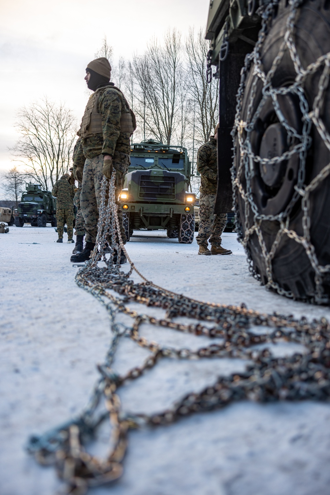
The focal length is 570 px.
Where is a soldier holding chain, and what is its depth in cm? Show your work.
Pixel: (102, 149)
Endpoints: (85, 260), (106, 58)
Size in the image = √((106 − 85)² + (260 − 58)²) = 203 px
Physical size ≈ 176.9 cm
Distance = focal length × physical size / size in the image = 570 × 176.9 / 203 = 496.7 cm
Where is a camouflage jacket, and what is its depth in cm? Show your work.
Pixel: (109, 127)
Endpoints: (80, 166), (116, 89)
Size in the image = √((116 − 80)² + (166 − 89)²) = 85 px
Physical size ≈ 72.4 cm
Distance = focal length × physical size / size in the image = 570 × 72.4 / 85 = 485.5 cm
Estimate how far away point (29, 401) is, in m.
2.345
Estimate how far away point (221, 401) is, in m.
2.293
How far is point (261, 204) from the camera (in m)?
3.183
